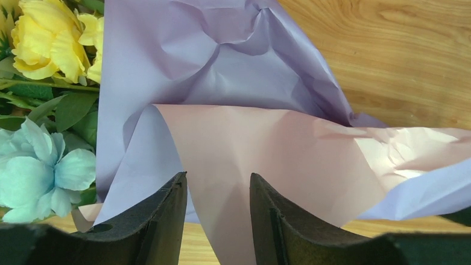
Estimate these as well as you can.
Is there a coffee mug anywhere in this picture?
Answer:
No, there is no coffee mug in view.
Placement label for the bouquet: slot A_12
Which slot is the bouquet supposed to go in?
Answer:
A_12
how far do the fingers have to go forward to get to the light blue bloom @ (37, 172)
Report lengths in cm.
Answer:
0.7 cm
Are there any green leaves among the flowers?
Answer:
Yes, there are
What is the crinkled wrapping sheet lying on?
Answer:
A wooden surface
